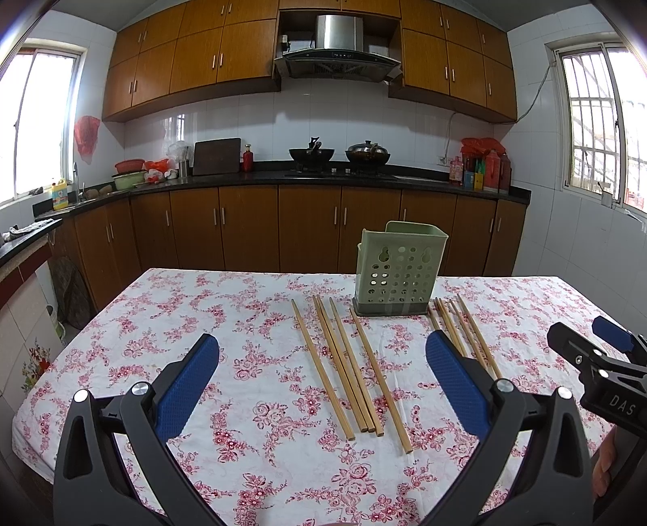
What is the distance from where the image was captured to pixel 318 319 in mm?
388

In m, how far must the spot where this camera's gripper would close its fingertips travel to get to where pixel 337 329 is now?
0.246

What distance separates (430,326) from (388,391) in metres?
0.163

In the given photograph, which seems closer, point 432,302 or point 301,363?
point 301,363

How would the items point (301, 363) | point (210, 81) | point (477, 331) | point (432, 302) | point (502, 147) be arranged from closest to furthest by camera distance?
point (301, 363)
point (477, 331)
point (432, 302)
point (210, 81)
point (502, 147)

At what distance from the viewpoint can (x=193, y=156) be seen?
1.763 metres

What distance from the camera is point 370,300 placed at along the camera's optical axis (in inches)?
15.43

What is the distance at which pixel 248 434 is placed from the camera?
0.193 metres

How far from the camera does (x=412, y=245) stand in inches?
13.72

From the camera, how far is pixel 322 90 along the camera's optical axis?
5.499ft

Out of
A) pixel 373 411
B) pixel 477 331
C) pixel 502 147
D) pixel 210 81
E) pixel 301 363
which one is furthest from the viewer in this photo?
pixel 502 147

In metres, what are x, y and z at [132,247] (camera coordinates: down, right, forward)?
(-0.113, -1.410, 1.456)

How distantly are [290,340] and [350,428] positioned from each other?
156mm

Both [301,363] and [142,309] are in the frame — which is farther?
[142,309]

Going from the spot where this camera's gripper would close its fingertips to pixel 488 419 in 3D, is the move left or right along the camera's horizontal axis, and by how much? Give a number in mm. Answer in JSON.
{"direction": "right", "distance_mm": 53}

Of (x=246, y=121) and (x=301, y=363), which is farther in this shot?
(x=246, y=121)

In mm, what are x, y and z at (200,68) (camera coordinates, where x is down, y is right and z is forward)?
(-1407, -886, 1224)

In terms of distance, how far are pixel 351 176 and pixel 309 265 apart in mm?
639

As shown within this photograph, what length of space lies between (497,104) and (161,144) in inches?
115.91

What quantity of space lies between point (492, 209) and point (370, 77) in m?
1.390

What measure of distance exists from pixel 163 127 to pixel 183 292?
2.170 meters

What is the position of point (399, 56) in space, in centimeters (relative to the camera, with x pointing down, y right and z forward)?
(-152.9, 57.0, 131.4)

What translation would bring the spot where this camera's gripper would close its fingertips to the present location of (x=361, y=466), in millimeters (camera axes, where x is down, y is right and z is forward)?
(148, 35, 37)

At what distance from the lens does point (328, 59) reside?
1.234 m

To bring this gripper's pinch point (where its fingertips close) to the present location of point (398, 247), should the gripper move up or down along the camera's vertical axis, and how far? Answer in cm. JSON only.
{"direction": "up", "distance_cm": 5.7}

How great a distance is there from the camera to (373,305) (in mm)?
394

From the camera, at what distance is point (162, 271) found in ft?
1.653
